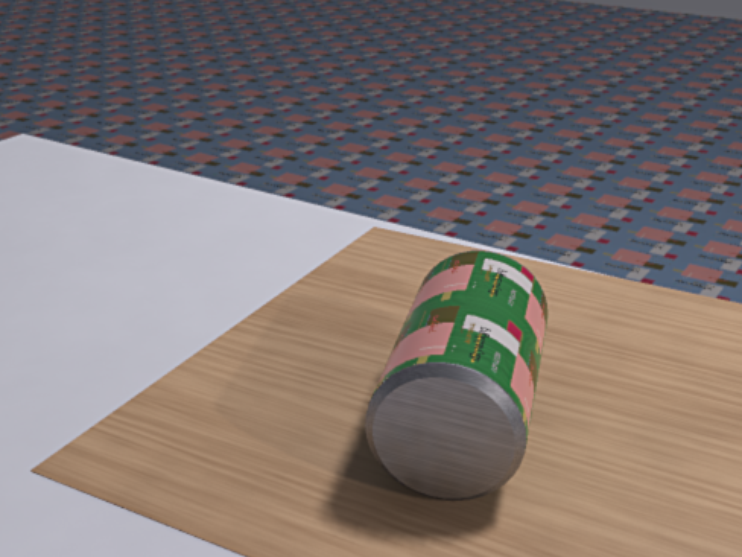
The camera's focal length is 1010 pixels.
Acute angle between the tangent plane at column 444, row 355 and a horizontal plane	5°
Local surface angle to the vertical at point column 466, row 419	0°
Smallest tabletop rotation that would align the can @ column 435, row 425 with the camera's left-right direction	77°
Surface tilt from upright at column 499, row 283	71°
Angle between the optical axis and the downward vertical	65°
